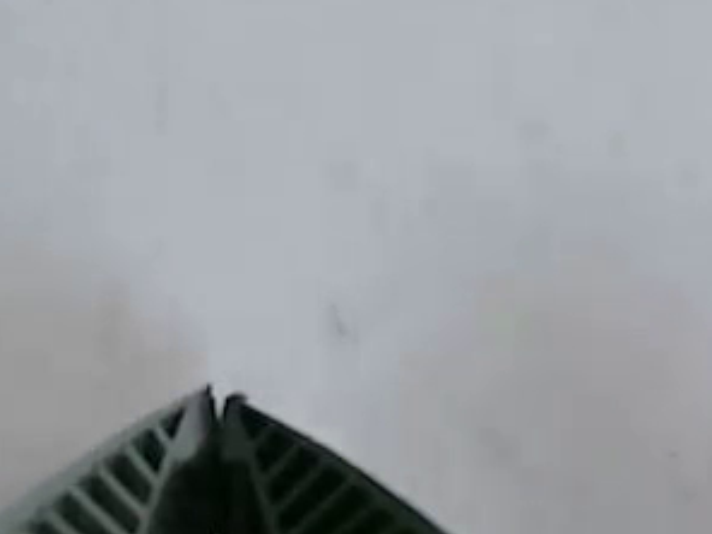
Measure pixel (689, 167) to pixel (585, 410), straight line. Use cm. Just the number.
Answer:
3.6
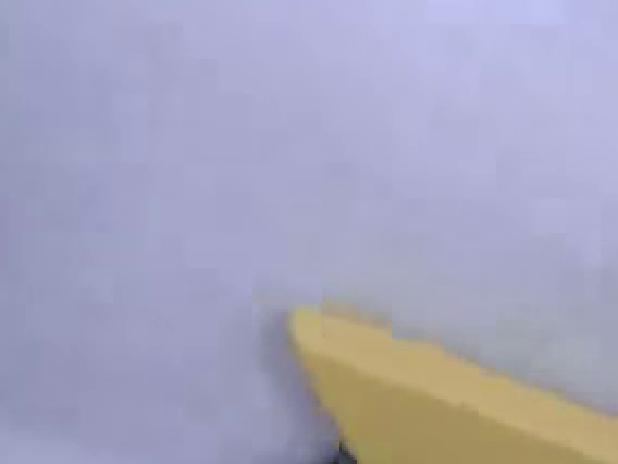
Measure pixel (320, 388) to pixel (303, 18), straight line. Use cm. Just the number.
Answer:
4.1
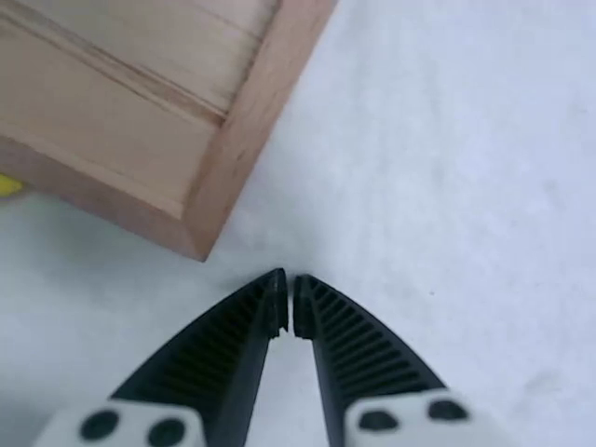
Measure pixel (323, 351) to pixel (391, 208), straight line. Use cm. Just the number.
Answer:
4.3
